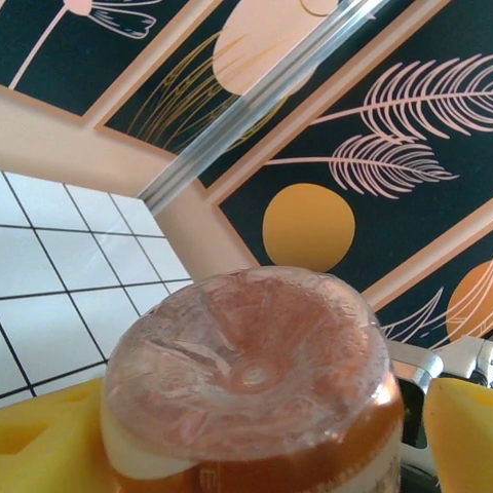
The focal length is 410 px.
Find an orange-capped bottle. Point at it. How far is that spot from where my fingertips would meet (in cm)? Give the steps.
Where the fingertips would meet: pixel (280, 396), depth ≈ 9.4 cm
Orange-capped bottle: pixel (252, 384), depth ≈ 6.9 cm
Ahead = object depth - fingertip depth = 6.9 - 9.4 = -2.5 cm
Right of the fingertips ≈ -0.5 cm
Down from the fingertips ≈ -1.1 cm
Total distance = sqrt(ahead^2 + right^2 + down^2) = sqrt((-2.5)^2 + (-0.5)^2 + (-1.1)^2) = 2.8 cm
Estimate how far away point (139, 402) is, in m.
0.071
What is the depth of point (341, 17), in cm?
71.4
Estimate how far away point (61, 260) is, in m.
0.524
